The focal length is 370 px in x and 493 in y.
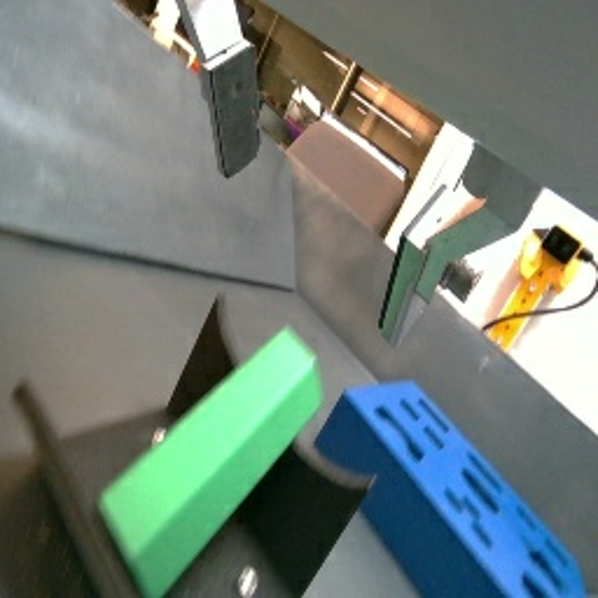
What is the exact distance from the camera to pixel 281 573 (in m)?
0.20

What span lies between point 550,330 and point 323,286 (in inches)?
15.24

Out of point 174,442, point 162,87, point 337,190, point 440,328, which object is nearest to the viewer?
point 174,442

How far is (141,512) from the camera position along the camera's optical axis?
0.13 metres

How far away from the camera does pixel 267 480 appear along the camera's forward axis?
203mm

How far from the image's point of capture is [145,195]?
0.38 metres

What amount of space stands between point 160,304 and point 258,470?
0.700ft

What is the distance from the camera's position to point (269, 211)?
2.027 ft

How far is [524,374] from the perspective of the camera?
1.735 feet

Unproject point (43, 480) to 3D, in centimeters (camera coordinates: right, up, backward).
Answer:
(-11.4, -6.2, -16.5)

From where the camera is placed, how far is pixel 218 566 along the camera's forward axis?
0.595 ft

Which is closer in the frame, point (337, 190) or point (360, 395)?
point (360, 395)

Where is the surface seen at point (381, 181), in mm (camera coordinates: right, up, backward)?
(257, 255, -1045)

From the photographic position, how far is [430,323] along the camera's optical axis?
0.58m

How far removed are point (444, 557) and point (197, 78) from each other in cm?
48.8

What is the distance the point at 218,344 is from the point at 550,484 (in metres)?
0.51

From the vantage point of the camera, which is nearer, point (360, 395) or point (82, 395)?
point (82, 395)

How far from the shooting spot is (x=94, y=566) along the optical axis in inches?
4.68

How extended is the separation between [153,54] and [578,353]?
711 millimetres

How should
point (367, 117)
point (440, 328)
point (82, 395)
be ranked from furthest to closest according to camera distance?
point (367, 117) > point (440, 328) > point (82, 395)

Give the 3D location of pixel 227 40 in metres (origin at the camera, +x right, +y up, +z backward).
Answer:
(-0.028, 0.083, -0.154)

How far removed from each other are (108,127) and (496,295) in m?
0.63

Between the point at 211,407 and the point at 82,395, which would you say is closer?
the point at 211,407
